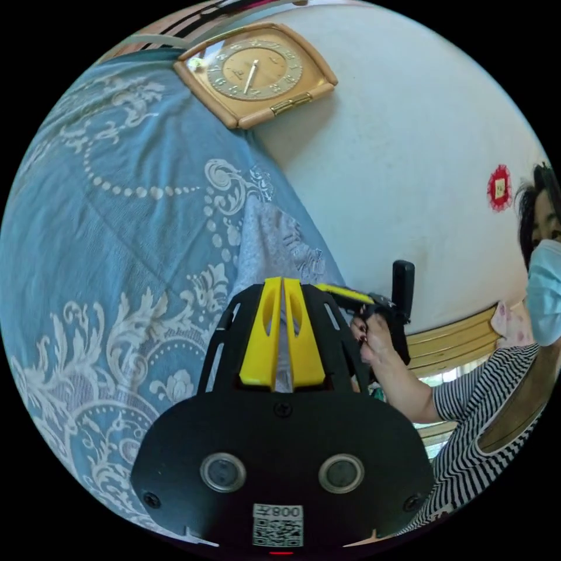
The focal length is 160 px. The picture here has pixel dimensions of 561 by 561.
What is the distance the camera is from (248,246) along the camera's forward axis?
269mm

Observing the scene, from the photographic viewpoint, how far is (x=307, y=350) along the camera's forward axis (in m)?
0.07

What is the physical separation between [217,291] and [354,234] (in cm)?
77.7

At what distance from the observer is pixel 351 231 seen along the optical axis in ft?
2.55

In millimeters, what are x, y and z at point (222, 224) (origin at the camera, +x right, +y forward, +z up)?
(-108, 270, 108)

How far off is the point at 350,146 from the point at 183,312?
0.75 metres

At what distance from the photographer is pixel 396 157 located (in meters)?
0.45

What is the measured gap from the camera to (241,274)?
0.801 feet

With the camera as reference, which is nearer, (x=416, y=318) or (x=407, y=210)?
(x=407, y=210)

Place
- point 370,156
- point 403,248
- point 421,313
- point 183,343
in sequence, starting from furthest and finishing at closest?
1. point 421,313
2. point 403,248
3. point 370,156
4. point 183,343

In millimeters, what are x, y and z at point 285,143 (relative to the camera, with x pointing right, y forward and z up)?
(9, 505, 556)

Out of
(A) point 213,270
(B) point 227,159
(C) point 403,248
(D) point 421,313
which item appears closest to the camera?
(A) point 213,270

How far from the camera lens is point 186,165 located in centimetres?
21.4

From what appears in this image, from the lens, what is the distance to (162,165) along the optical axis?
0.17 meters

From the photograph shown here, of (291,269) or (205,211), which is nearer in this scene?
(205,211)

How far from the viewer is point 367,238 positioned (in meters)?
0.80

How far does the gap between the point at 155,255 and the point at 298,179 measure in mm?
657

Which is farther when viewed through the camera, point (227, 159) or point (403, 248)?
point (403, 248)

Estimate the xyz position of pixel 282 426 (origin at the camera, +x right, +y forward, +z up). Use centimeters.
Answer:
(0.0, 4.2, -4.6)

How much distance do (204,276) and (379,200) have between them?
0.78 m

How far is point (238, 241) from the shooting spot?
29.8 cm

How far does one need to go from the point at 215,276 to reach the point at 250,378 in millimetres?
205

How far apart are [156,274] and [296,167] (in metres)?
0.67
